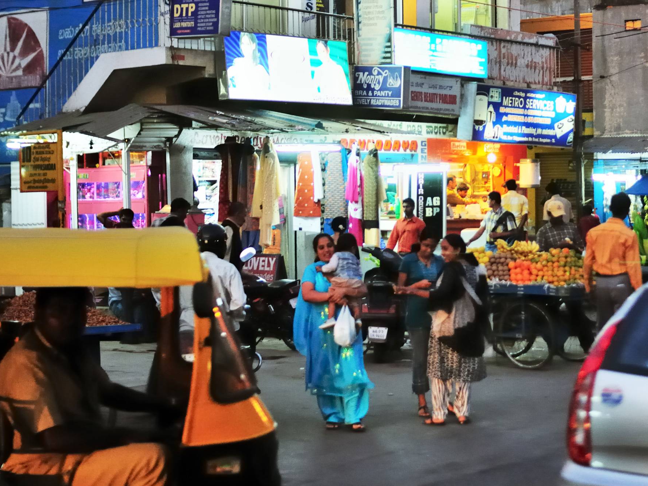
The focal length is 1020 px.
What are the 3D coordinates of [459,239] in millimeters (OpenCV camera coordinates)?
(1192, -29, 8988)

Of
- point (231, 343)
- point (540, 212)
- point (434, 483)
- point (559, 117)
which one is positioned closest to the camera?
point (231, 343)

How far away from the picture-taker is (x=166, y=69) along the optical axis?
1620cm

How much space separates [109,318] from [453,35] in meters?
13.7

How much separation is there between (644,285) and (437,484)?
2.62 metres

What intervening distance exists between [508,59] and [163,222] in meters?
11.6

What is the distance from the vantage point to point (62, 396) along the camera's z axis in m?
4.39

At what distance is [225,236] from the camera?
8279 millimetres

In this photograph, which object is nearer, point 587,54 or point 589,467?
point 589,467

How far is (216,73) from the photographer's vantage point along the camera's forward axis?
52.5ft

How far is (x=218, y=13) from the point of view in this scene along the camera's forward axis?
584 inches

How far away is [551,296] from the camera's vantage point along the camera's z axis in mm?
12165

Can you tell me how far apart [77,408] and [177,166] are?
41.1ft

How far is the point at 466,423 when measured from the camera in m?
9.07

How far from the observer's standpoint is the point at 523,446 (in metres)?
8.15

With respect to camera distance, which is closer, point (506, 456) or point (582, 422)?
point (582, 422)

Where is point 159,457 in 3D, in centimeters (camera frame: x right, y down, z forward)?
(-69, 89, 425)

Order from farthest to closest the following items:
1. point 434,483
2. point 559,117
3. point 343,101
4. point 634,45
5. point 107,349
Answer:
point 634,45 > point 559,117 > point 343,101 > point 107,349 > point 434,483

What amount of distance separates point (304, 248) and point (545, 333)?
7.06 m

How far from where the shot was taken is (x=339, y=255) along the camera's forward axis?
8.76 meters

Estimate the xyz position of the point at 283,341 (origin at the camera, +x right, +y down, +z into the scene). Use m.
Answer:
(-0.55, 1.34, 13.89)

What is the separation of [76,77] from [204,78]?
2.27 metres
